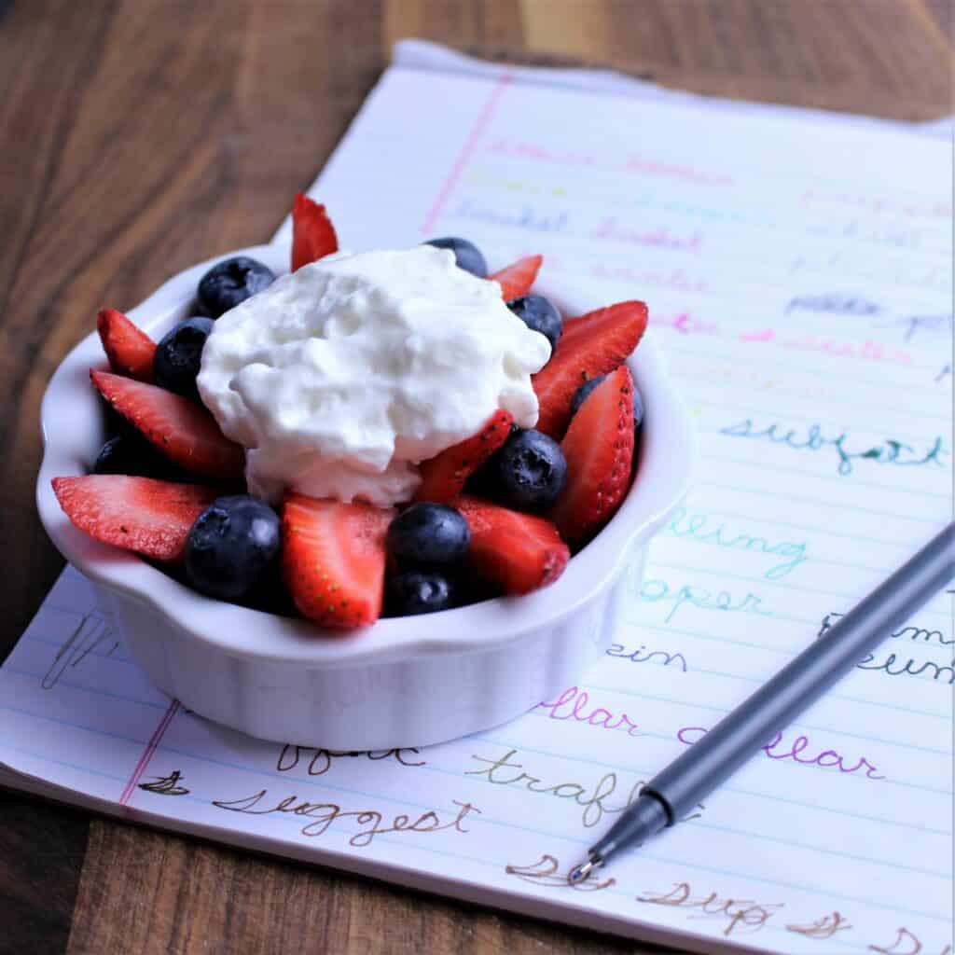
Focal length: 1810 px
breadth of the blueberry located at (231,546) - 17 mm
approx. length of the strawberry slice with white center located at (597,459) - 30 mm
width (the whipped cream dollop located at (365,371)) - 54 mm
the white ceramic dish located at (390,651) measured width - 90 mm
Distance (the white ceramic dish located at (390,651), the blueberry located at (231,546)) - 29 mm
